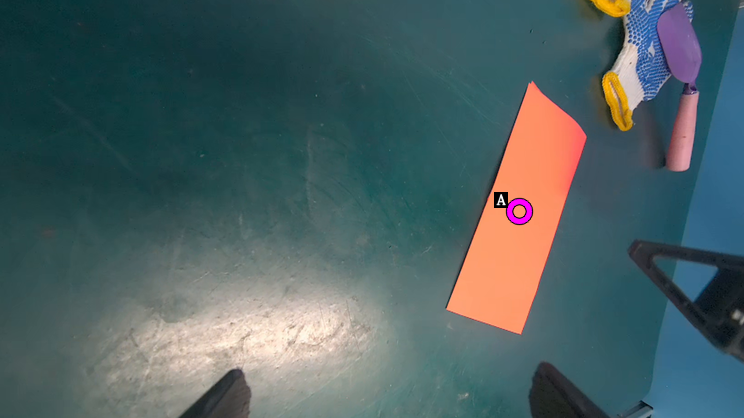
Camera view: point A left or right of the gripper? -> right
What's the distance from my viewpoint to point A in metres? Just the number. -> 0.289
